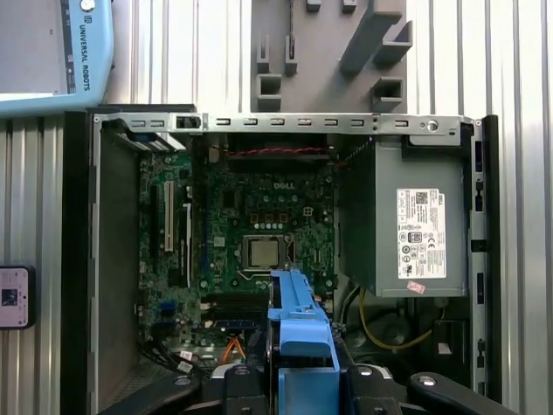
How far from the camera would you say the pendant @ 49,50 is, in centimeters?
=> 41.8 centimeters, roughly.
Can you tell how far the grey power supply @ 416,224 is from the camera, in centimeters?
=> Maybe 29.8 centimeters.
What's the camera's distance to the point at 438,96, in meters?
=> Somewhere near 0.463 meters.
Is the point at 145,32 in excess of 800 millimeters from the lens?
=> No
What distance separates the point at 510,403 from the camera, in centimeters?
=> Roughly 45.3 centimeters from the viewpoint.
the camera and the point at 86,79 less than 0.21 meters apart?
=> No
